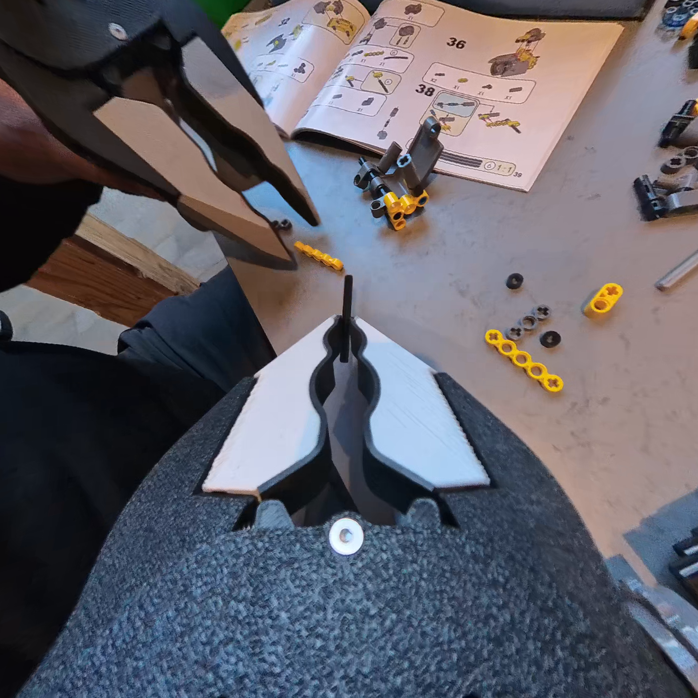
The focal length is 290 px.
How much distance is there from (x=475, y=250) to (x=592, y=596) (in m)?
0.153

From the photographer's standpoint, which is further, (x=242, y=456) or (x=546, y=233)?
(x=546, y=233)

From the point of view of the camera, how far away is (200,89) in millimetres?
145

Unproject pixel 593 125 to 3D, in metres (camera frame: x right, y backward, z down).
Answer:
(0.138, -0.165, -0.126)

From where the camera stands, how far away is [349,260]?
18.6cm

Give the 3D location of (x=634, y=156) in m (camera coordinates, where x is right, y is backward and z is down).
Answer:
(0.149, -0.154, -0.101)

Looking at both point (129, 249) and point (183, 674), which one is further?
point (129, 249)

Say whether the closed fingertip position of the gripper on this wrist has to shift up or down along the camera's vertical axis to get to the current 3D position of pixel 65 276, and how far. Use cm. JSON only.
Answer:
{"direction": "up", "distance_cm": 16.2}

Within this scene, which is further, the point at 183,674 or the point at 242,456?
the point at 242,456

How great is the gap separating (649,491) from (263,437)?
5.83 inches

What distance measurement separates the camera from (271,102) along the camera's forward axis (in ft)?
0.763

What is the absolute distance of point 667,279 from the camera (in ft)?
0.426

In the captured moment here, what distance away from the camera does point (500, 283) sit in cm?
15.5

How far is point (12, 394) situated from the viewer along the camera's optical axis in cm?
17.2

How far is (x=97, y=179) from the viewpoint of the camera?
16.7 centimetres

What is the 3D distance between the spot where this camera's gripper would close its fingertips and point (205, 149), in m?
0.231

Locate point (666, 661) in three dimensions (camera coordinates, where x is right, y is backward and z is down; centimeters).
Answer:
(9.1, -8.4, 9.0)

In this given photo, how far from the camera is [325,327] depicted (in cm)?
12.3

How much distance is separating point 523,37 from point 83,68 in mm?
254

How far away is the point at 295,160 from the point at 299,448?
0.768 feet

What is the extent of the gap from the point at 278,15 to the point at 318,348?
351 millimetres

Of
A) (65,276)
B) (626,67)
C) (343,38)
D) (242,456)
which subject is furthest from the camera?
(65,276)

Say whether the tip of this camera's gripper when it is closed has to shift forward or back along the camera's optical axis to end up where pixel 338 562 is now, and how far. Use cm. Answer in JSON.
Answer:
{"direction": "back", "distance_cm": 10.4}

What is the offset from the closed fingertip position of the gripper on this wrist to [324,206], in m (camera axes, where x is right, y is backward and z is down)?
(-0.017, -0.053, -0.086)

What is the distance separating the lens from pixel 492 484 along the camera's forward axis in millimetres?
65

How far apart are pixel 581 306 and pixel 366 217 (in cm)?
13.0

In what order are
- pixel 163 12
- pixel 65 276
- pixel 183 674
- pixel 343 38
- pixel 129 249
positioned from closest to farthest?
pixel 183 674 → pixel 163 12 → pixel 343 38 → pixel 65 276 → pixel 129 249
